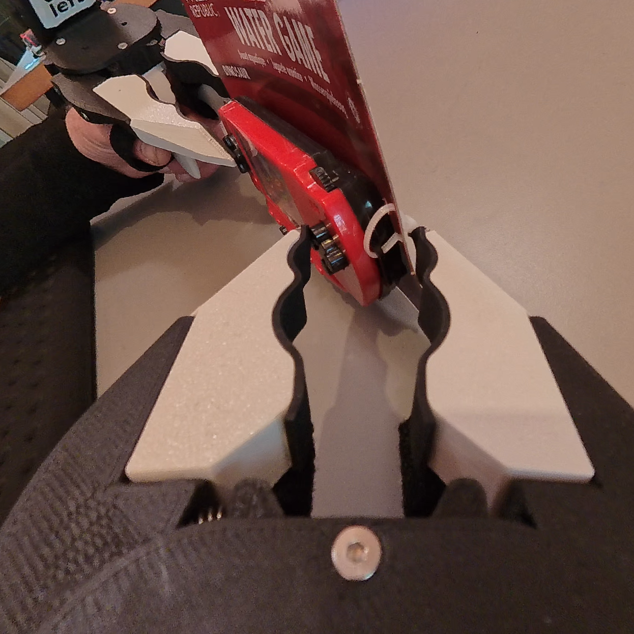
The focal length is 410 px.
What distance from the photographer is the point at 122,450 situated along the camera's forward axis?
0.07 m

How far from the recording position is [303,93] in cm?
15.0

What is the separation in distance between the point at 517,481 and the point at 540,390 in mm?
19

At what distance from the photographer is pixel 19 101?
0.68 m

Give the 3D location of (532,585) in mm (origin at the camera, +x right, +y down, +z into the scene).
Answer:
(25, 30, 48)

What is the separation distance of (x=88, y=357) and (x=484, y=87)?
0.34 meters

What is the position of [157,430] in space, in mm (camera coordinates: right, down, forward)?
(-25, 18, 74)

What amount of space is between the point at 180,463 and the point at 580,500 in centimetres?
5.9

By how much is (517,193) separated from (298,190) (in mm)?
119

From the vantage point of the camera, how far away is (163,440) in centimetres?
7.2

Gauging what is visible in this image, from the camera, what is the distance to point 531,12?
0.25 metres

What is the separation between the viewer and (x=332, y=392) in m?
0.20

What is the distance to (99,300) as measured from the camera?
14.65 inches

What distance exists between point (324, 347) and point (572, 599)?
6.88 inches

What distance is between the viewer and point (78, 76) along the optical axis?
26.1cm

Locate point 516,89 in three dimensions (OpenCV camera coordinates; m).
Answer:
(0.125, -0.142, 0.226)

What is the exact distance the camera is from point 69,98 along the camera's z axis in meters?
0.25
